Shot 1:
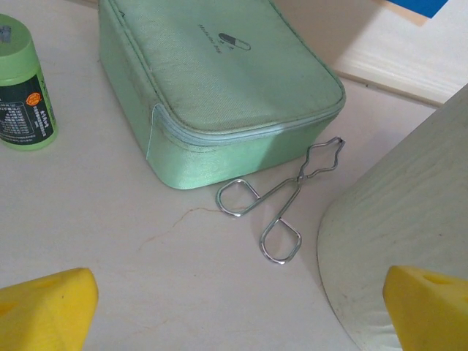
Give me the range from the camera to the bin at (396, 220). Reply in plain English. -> Around 215 millimeters.
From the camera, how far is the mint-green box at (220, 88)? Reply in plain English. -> Estimated at 268 millimeters.
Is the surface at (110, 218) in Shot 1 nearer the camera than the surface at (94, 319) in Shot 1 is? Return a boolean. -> False
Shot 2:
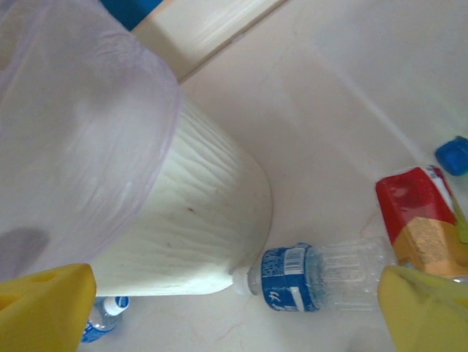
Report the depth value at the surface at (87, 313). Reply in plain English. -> Somewhere near 92 millimeters.
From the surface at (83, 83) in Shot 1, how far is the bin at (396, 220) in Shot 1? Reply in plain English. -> That's roughly 351 millimeters.
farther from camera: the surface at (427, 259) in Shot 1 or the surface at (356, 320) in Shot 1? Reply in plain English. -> The surface at (356, 320) in Shot 1 lies farther out.
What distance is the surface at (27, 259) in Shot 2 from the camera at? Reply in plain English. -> I'd say 156 millimeters.
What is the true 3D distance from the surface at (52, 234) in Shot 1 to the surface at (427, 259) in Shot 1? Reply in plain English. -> 287 millimeters or so.
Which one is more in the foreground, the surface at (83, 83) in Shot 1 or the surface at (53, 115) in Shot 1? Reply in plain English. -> The surface at (53, 115) in Shot 1 is closer.
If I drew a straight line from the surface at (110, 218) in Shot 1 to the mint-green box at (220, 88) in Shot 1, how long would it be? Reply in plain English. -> ~157 millimeters
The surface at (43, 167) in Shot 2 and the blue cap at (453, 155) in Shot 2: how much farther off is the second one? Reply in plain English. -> Roughly 102 millimeters farther from the camera.
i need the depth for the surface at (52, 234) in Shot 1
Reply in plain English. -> Around 242 millimeters.
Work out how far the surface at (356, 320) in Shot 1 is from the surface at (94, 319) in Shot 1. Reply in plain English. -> approx 224 millimeters
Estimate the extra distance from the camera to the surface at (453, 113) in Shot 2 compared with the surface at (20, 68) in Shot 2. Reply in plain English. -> Something like 156 millimeters.
